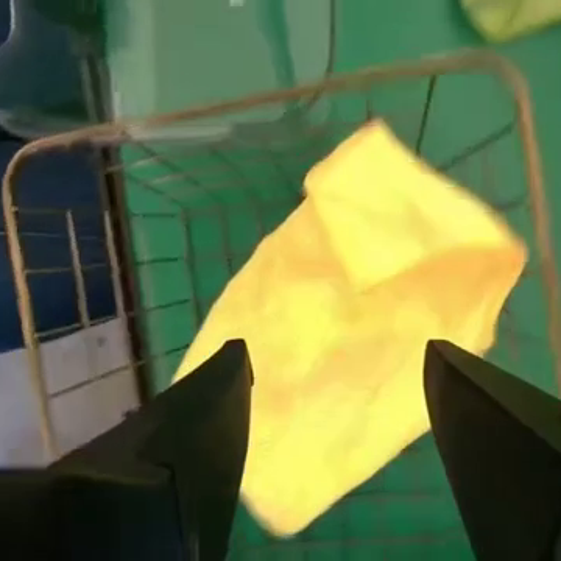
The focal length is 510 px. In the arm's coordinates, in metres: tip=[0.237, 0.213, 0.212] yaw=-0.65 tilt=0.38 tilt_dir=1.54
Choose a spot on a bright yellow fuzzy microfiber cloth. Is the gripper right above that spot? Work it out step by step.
Bright yellow fuzzy microfiber cloth: at (384, 271)
Spot straight below the gripper: (380, 306)
Error right in the picture: about 0.001 m
Error up in the picture: about 0.016 m
Picture right, in the arm's axes = (cos(yaw), sin(yaw)) = (cos(-0.65), sin(-0.65)) = (0.796, -0.605)
Picture up, in the arm's axes = (-sin(yaw), cos(yaw)) = (0.605, 0.796)
Move = error right * picture right + error up * picture up = 0.001 * (0.796, -0.605) + 0.016 * (0.605, 0.796) = (0.010, 0.012) m
New position = tip + move = (0.237, 0.213) + (0.010, 0.012) = (0.247, 0.225) m
Distance to move = sqrt(0.010^2 + 0.012^2) = 0.016 m
Lined up (within 0.02 m)? 0.016 < 0.02, so yes
